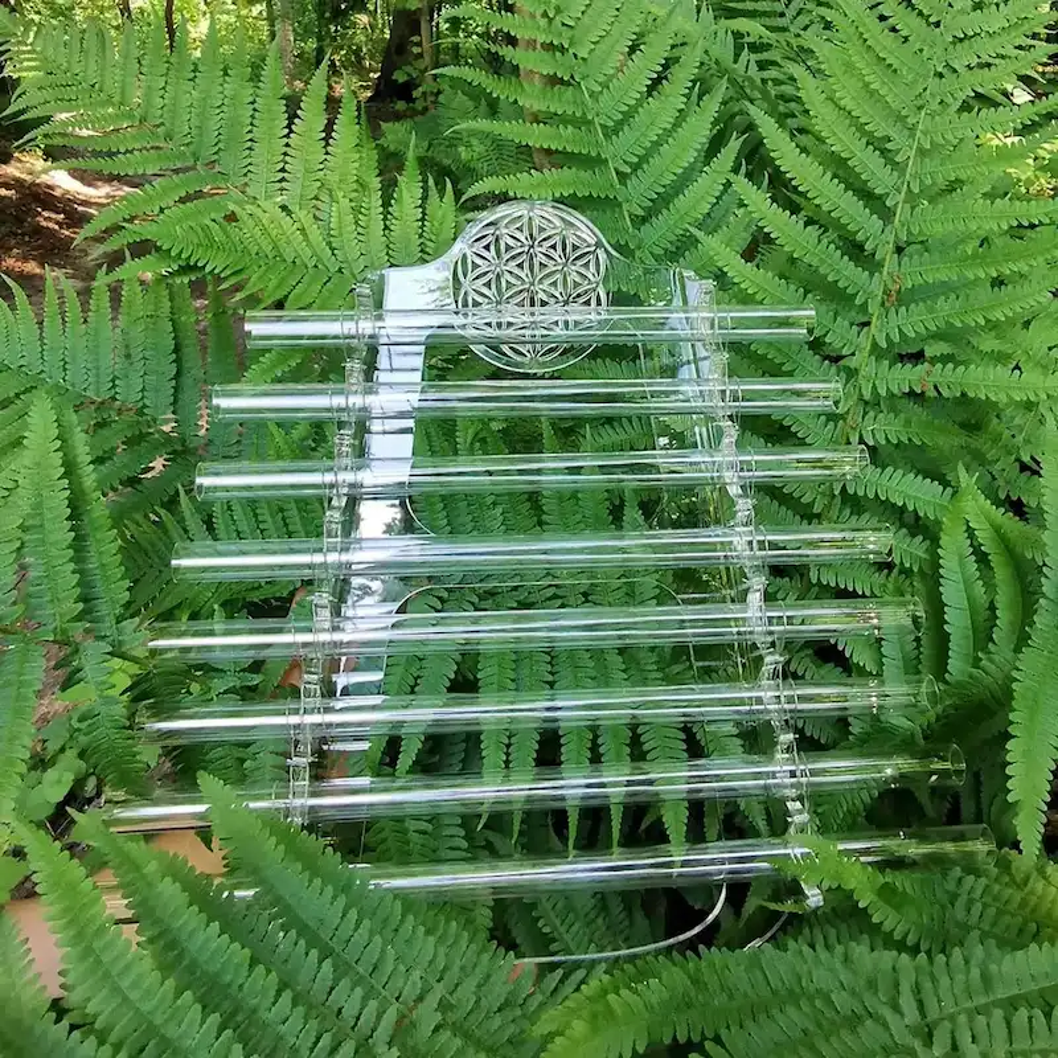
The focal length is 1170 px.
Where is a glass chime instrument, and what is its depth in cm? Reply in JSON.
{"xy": [546, 566], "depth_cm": 65.5}
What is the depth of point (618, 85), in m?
0.81
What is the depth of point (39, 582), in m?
0.62
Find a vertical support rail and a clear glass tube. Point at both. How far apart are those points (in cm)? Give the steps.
Vertical support rail: at (746, 558), depth ≈ 65.4 cm
Clear glass tube: at (652, 866), depth ≈ 60.6 cm
Gap across the image ≈ 16.8 cm
Depth gap = 65.4 - 60.6 = 4.8 cm
Total distance = √(gap across the image² + depth gap²) = √(16.8² + 4.8²) = 17.5 cm
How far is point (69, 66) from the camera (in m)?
0.82
